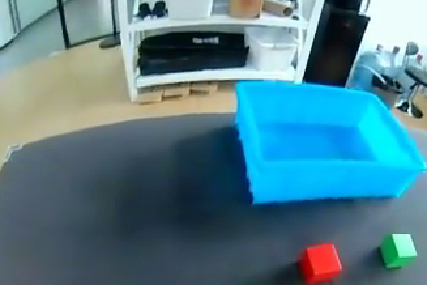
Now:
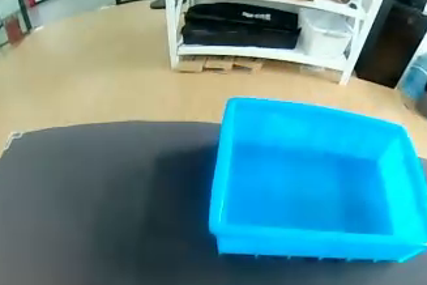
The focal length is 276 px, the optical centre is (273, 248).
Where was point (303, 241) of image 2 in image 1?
[325, 173]
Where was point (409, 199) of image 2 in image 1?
[392, 144]
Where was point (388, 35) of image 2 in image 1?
[331, 40]
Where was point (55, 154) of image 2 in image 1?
[62, 155]
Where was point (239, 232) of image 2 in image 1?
[277, 165]
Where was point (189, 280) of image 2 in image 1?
[228, 230]
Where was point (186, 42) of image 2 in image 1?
[143, 73]
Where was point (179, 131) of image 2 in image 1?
[185, 121]
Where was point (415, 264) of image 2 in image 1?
[410, 198]
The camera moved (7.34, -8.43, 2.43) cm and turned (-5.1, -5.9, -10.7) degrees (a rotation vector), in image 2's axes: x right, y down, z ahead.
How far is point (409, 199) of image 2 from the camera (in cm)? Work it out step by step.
Same point in image 1: (392, 144)
Lens distortion: too large to triangulate
Depth by eye ~ 29.4 cm
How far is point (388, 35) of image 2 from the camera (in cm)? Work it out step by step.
Same point in image 1: (331, 40)
Lens distortion: too large to triangulate
Depth by eye ~ 123.9 cm
